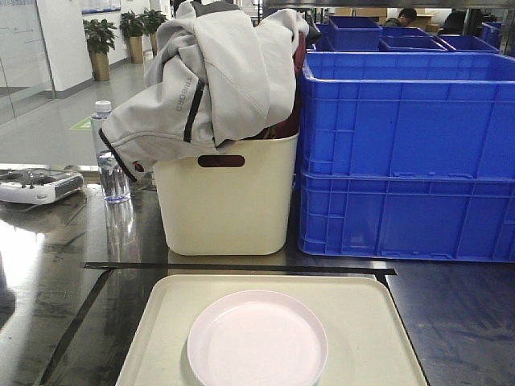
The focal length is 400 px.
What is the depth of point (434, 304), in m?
0.63
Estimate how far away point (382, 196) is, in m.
0.68
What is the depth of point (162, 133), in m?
0.53
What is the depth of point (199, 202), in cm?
67.6
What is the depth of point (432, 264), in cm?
71.8
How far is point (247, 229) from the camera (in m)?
0.70
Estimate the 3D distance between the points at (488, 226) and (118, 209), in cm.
75.8
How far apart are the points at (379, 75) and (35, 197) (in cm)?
80.6
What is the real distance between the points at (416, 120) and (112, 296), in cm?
56.6
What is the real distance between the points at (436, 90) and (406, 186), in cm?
16.2
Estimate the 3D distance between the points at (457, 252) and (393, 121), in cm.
27.8
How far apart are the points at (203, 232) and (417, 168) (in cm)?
38.0
